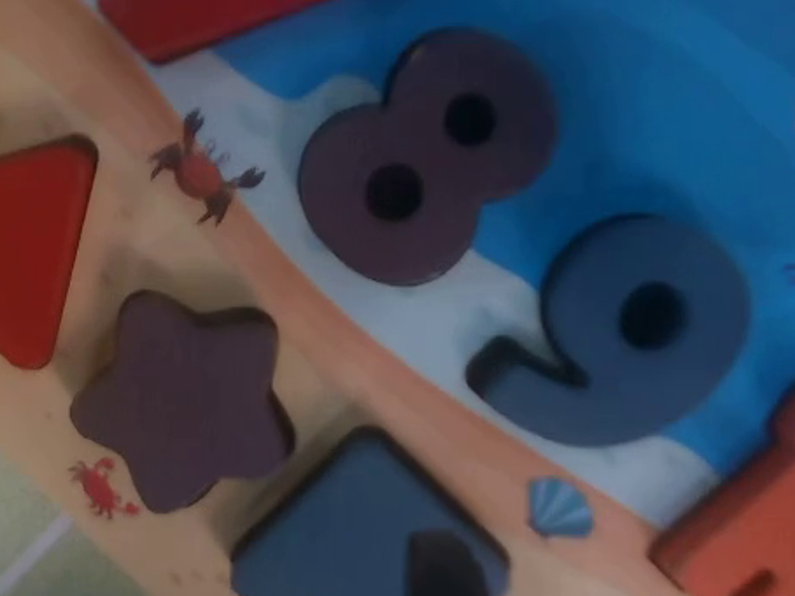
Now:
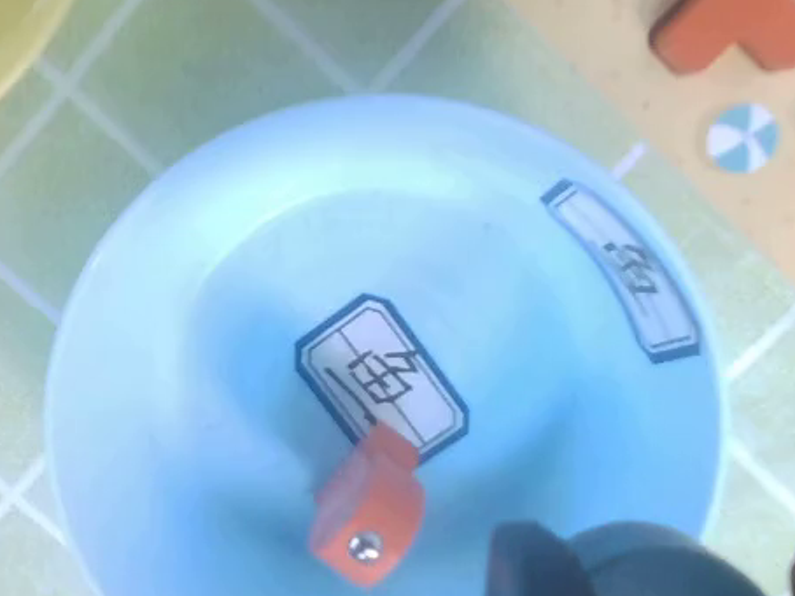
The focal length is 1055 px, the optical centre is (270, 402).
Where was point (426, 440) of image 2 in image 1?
out of view
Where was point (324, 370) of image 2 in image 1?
out of view
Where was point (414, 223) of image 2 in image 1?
out of view
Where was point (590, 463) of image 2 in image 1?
out of view
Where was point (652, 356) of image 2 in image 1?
out of view
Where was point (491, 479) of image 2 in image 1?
out of view
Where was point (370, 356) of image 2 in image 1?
out of view
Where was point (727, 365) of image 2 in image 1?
out of view
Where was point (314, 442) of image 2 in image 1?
out of view
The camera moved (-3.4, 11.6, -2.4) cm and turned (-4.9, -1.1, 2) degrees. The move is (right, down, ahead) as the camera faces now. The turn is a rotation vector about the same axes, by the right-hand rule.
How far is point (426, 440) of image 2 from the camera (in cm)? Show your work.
In image 1: out of view, so can't triangulate
Depth by eye ≈ 23.7 cm
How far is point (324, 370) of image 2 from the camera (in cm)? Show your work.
In image 1: out of view, so can't triangulate
Depth by eye ≈ 23.6 cm
